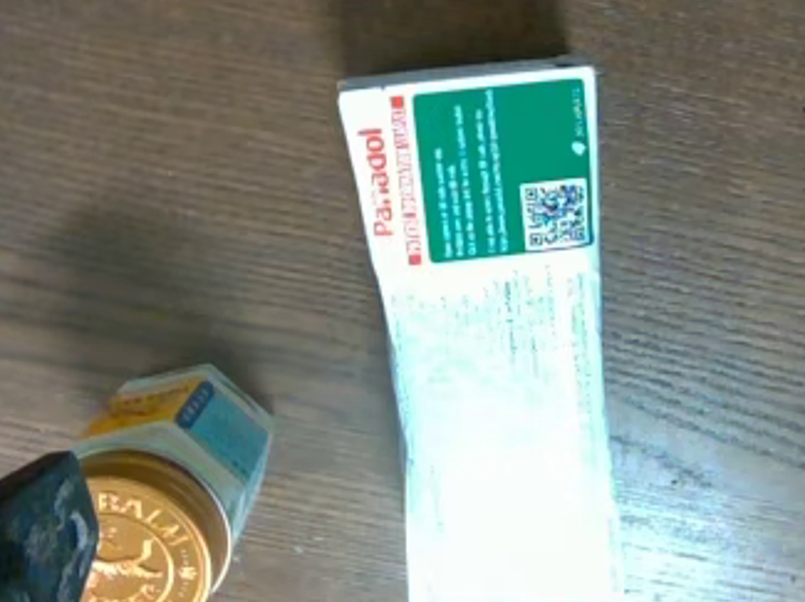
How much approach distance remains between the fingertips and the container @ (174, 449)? Still 5.5 centimeters.
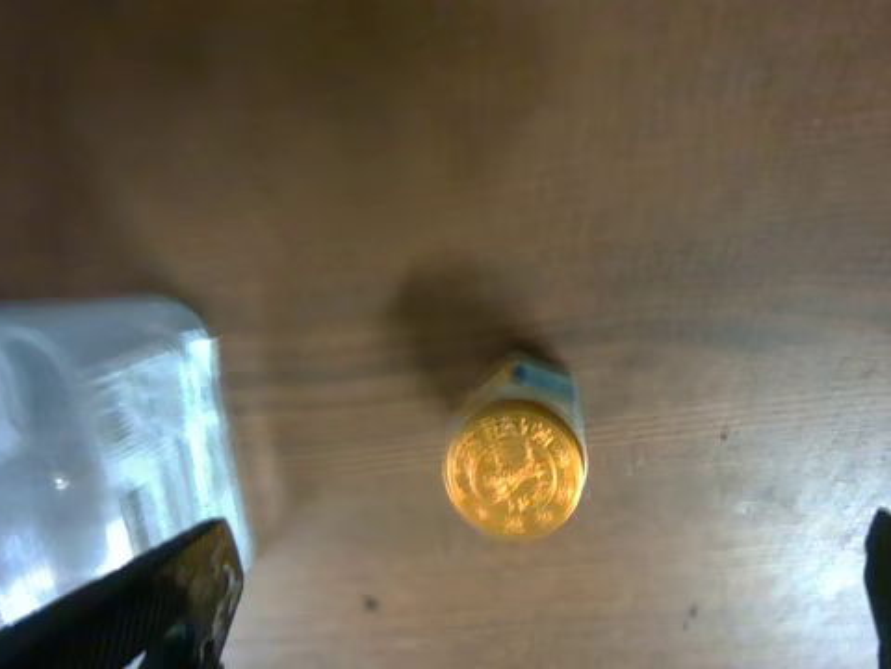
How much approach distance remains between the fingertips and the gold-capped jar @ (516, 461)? Still 6.3 centimeters.
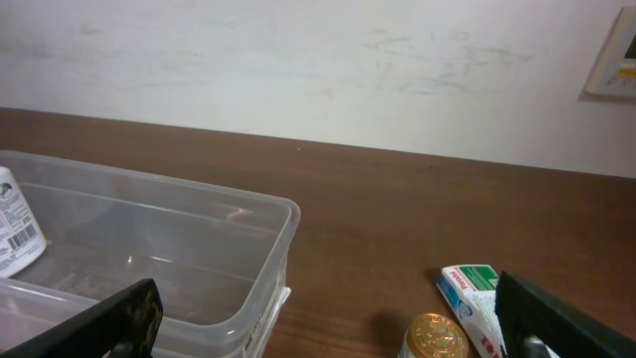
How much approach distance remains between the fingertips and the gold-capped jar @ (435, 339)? Still 8.3 centimeters.
